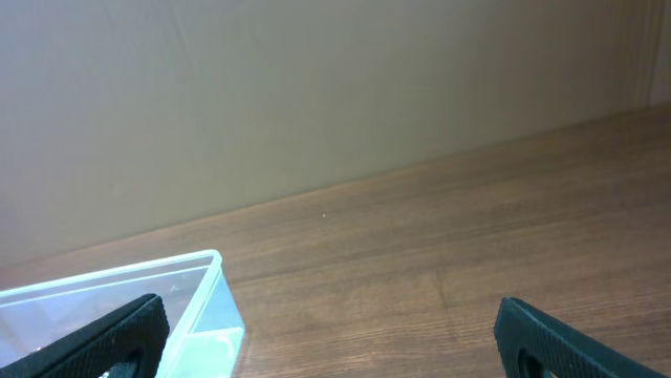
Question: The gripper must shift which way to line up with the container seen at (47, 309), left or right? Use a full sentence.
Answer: For alignment with the container seen at (47, 309), the direction of travel is left.

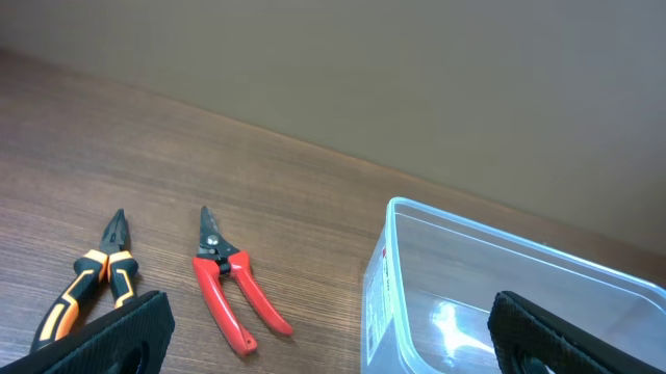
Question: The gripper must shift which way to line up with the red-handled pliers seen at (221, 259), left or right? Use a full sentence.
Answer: For alignment with the red-handled pliers seen at (221, 259), the direction of travel is left.

